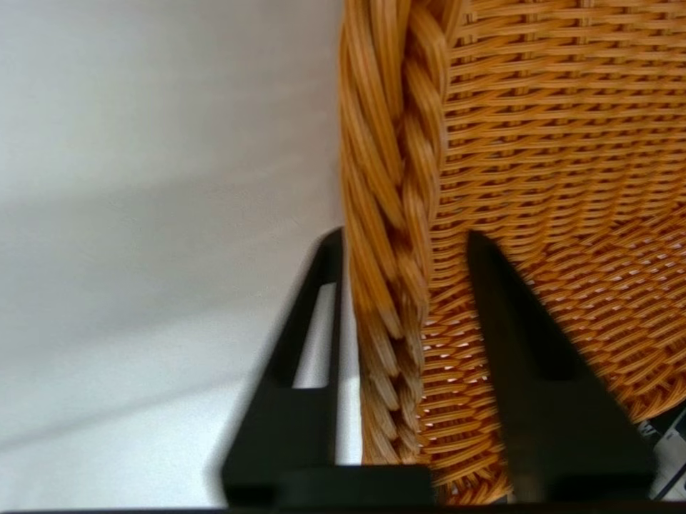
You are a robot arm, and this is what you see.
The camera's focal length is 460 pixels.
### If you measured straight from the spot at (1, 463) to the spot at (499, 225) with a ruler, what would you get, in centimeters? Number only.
21.6

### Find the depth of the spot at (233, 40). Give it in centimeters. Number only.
13.0

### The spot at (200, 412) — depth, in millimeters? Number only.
211

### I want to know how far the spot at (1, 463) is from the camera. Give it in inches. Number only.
7.3

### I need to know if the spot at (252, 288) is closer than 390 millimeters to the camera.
Yes.

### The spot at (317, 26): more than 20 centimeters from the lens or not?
No.

